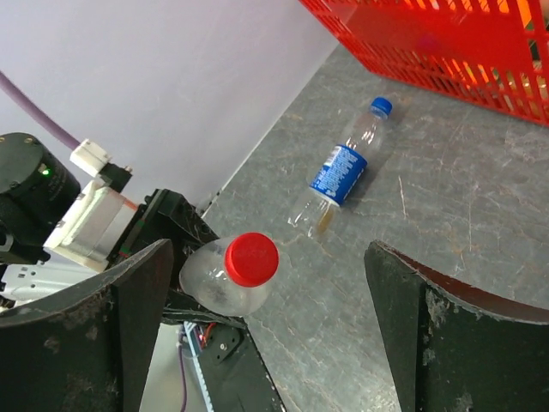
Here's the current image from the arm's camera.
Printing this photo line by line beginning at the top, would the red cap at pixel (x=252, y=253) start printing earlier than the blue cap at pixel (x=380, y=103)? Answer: No
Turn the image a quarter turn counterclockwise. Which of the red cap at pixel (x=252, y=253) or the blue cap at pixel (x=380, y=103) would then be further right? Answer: The red cap
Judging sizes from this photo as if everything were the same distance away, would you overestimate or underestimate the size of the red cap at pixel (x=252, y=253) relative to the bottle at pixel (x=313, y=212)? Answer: Overestimate
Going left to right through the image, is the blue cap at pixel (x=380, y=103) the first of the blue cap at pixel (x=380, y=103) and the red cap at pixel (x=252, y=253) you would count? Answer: No
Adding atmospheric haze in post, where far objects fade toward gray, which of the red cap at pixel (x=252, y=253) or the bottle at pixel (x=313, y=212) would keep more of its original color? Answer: The red cap
